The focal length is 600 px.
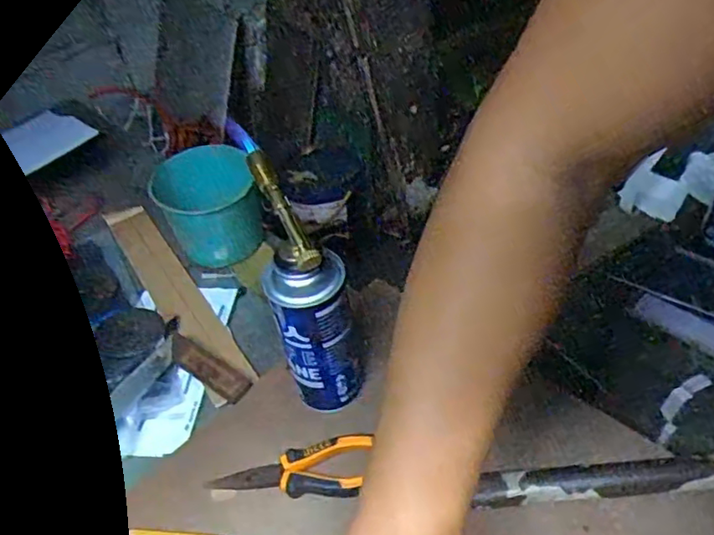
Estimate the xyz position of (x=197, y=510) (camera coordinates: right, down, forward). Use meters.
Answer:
(-0.137, 0.209, 0.518)

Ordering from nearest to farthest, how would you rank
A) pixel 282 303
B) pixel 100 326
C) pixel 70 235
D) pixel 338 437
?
pixel 282 303 < pixel 338 437 < pixel 100 326 < pixel 70 235

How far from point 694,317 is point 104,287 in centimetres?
64.7

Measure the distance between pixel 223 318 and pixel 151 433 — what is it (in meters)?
0.151

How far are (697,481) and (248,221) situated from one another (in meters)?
0.511

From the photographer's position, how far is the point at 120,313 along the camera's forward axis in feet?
2.339

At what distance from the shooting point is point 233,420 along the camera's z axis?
584mm

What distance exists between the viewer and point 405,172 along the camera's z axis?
5.153 feet

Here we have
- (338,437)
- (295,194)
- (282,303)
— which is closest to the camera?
(282,303)

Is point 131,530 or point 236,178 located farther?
point 236,178

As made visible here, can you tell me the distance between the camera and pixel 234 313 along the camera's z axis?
27.24 inches

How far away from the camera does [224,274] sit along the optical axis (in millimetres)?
745

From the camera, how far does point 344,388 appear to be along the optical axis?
55.8 cm

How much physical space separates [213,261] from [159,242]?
104 millimetres

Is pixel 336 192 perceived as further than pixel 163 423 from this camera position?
Yes

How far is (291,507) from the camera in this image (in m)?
0.507

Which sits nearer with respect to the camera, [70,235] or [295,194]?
[70,235]

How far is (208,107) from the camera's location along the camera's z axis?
120.2 cm

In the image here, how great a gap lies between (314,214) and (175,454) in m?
0.987

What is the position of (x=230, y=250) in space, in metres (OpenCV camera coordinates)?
(-0.154, -0.021, 0.734)

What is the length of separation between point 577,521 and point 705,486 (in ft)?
0.338

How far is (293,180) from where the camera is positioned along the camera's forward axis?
1.408 m

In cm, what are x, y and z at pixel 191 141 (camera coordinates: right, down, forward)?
(-36.8, -28.0, 133.8)
